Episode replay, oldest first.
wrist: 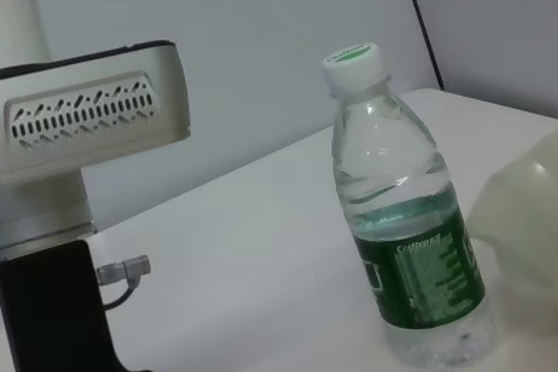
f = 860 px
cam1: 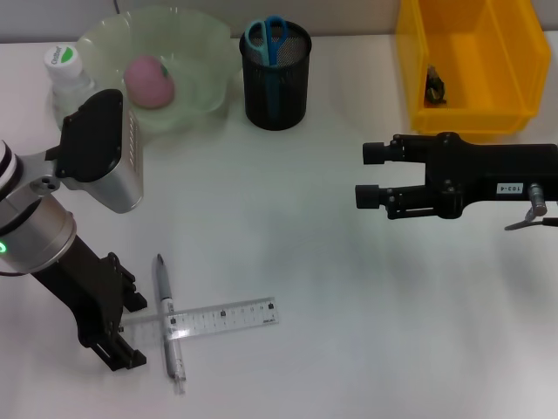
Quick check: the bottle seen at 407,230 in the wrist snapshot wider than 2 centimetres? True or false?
True.
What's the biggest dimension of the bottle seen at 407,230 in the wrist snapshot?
About 17.8 centimetres.
